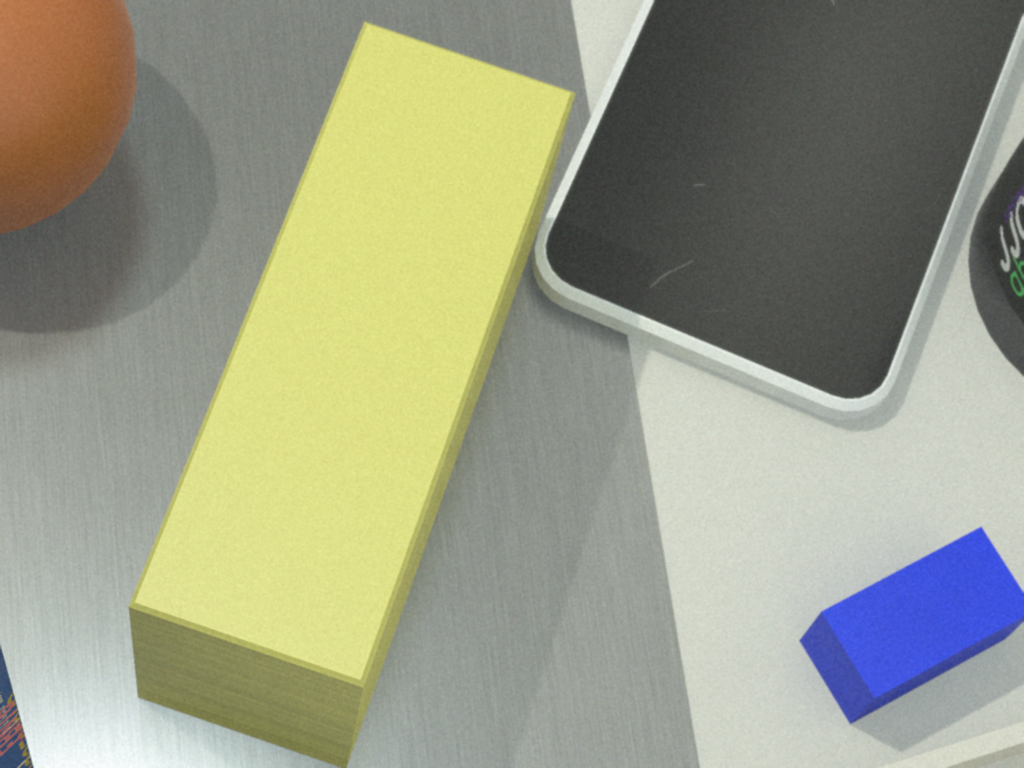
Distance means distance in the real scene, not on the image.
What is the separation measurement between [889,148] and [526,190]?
0.104 meters

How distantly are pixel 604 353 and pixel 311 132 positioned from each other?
7.7 cm

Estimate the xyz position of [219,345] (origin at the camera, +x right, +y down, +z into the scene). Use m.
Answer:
(-0.058, -0.008, 0.495)

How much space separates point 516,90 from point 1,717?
15.7cm

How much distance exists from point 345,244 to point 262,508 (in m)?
0.052

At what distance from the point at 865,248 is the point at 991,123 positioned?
0.043m

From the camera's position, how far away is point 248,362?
431 millimetres

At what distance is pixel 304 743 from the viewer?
45.7 centimetres

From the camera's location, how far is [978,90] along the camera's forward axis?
1.731 ft

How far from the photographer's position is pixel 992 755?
46.8cm

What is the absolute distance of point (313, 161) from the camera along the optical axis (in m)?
0.447

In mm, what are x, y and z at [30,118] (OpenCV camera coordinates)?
(-87, -48, 450)

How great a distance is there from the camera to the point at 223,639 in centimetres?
41.3

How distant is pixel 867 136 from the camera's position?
0.520 meters

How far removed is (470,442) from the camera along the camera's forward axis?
493mm

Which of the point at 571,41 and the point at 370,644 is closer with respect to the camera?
the point at 370,644

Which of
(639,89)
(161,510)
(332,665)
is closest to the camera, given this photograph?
(332,665)

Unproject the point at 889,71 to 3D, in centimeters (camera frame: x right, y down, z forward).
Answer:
(8.0, -6.6, 52.7)

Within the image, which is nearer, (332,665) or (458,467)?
(332,665)

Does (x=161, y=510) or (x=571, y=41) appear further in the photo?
(x=571, y=41)

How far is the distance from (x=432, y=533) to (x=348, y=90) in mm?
89

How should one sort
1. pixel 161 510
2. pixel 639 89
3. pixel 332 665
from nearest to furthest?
1. pixel 332 665
2. pixel 161 510
3. pixel 639 89

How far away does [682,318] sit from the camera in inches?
19.67
